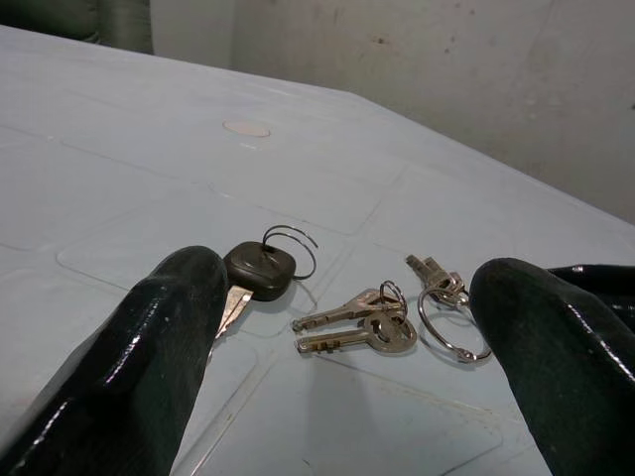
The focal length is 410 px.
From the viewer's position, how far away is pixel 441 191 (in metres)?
0.39

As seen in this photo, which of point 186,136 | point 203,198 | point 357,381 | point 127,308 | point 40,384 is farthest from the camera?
point 186,136

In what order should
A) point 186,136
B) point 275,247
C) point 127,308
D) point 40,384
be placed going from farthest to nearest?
1. point 186,136
2. point 275,247
3. point 40,384
4. point 127,308

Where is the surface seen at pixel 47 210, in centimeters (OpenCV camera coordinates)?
(-13.9, -1.2, 19.9)

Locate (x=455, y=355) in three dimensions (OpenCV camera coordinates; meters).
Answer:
(0.060, 0.054, 0.182)

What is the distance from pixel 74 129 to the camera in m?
0.30

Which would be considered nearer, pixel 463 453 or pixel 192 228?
pixel 463 453

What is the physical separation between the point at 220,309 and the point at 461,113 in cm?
84.3

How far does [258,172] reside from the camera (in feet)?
1.04

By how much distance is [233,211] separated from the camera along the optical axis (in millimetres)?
247

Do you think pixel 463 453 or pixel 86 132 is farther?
pixel 86 132

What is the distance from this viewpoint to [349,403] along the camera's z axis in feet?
0.48

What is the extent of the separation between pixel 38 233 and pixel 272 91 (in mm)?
545

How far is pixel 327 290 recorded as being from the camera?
0.659ft

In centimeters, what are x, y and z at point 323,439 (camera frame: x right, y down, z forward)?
(0.0, 6.7, 13.0)

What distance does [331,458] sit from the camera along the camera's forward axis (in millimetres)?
125

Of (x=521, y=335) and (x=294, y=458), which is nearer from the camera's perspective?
(x=521, y=335)

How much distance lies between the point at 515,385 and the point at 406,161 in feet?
1.32

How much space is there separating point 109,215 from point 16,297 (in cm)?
7.2

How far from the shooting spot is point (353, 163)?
0.40 metres

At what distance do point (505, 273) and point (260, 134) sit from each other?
35.5cm

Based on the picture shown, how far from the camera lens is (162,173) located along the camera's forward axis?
0.884ft

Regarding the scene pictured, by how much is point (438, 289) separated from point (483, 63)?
74.1 cm
